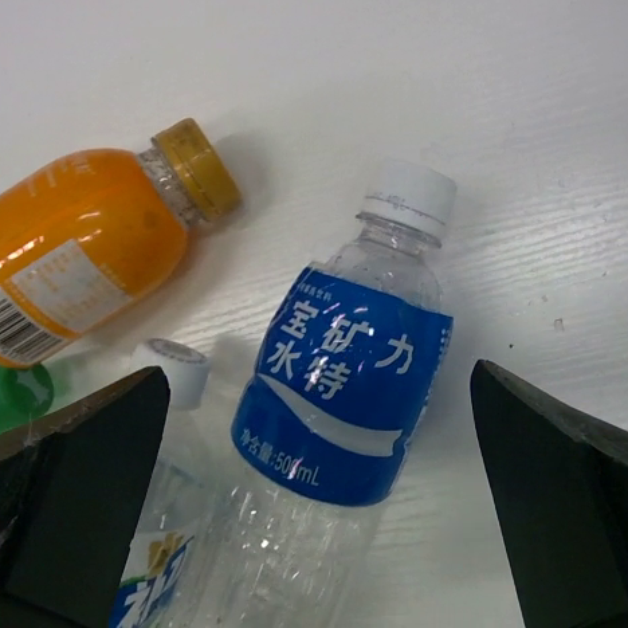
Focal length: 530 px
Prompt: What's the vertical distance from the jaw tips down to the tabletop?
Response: 7.8 cm

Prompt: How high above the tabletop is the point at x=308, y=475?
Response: 6.3 cm

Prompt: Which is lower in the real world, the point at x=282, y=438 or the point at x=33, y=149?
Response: the point at x=33, y=149

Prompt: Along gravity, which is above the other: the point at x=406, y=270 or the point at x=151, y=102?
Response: the point at x=406, y=270

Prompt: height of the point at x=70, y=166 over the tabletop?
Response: 5.5 cm

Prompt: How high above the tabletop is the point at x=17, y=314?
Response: 6.1 cm

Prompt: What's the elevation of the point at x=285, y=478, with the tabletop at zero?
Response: 6.3 cm

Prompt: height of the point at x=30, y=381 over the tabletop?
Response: 2.8 cm

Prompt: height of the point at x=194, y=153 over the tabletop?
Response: 3.7 cm

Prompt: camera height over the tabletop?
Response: 22.3 cm

